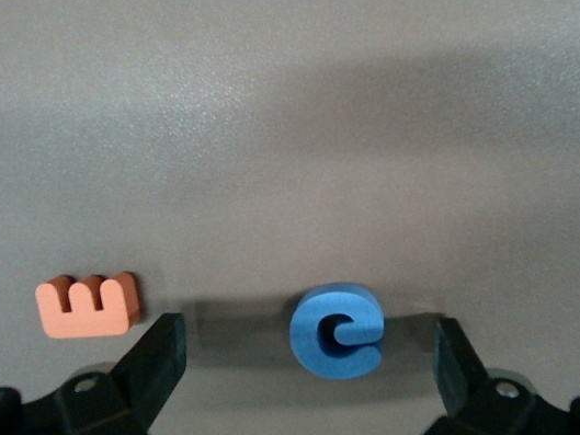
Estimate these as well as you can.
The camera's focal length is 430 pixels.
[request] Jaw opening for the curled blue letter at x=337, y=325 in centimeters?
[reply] About 3.1 centimeters
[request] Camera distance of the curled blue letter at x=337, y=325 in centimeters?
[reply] About 14.1 centimeters
